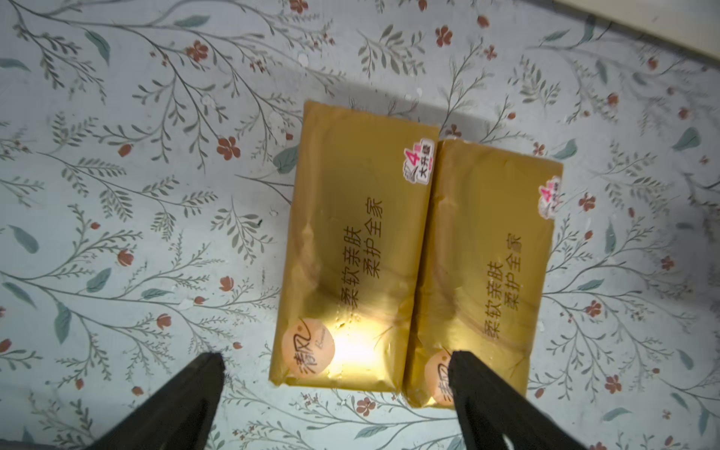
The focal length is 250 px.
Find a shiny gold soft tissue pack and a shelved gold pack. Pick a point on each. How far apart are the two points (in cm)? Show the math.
Shiny gold soft tissue pack: pixel (371, 163), depth: about 14.1 cm
Shelved gold pack: pixel (358, 211), depth: about 14.0 cm
Difference in the image plane: about 2.6 cm
Depth difference = 14.1 - 14.0 = 0.1 cm
Distance = sqrt(difference in the image plane^2 + depth difference^2) = sqrt(2.6^2 + 0.1^2) = 2.6 cm
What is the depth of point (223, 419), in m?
0.209
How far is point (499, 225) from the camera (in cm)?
14.7
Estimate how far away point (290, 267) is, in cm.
13.7
